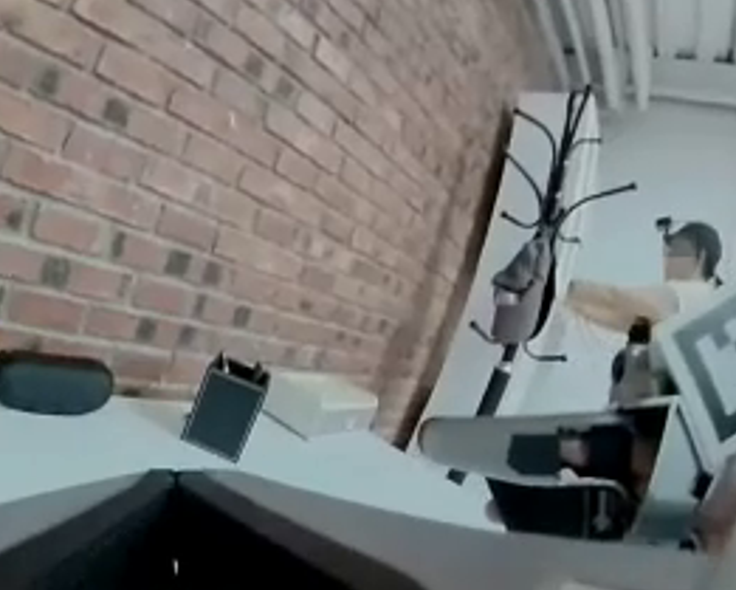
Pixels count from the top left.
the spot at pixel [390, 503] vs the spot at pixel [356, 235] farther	The spot at pixel [356, 235]
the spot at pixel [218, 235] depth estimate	26.5 in
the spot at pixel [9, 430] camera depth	13.3 in
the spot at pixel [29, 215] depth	15.7 in
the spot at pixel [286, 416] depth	31.8 in
